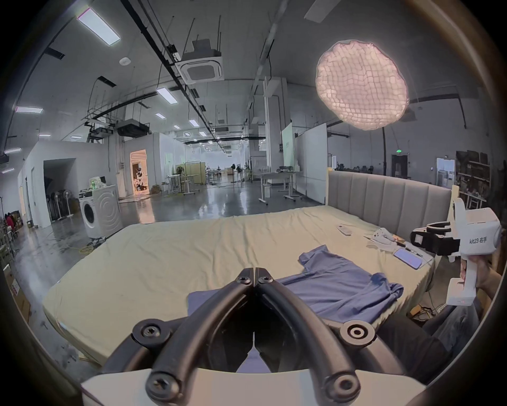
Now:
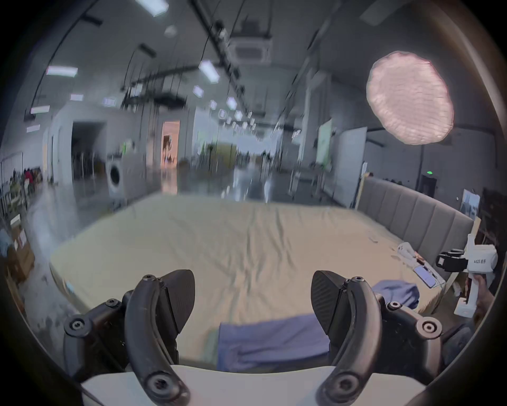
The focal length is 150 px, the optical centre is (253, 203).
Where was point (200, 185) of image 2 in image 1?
[175, 208]
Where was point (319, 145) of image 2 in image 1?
[284, 148]
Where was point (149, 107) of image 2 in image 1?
[114, 138]
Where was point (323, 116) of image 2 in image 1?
[284, 120]
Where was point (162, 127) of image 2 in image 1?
[129, 156]
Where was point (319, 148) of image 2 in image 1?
[285, 151]
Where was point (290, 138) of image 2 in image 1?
[257, 147]
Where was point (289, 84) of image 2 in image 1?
[247, 94]
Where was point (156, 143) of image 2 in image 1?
[126, 173]
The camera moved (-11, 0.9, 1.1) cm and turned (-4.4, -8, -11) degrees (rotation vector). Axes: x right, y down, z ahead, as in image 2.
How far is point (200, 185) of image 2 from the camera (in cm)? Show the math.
Match in image 1: (175, 208)
Lens distortion: too large to triangulate
Depth ≈ 384.4 cm
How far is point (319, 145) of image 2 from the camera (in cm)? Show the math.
Match in image 1: (284, 148)
Lens distortion: too large to triangulate
Depth ≈ 434.2 cm
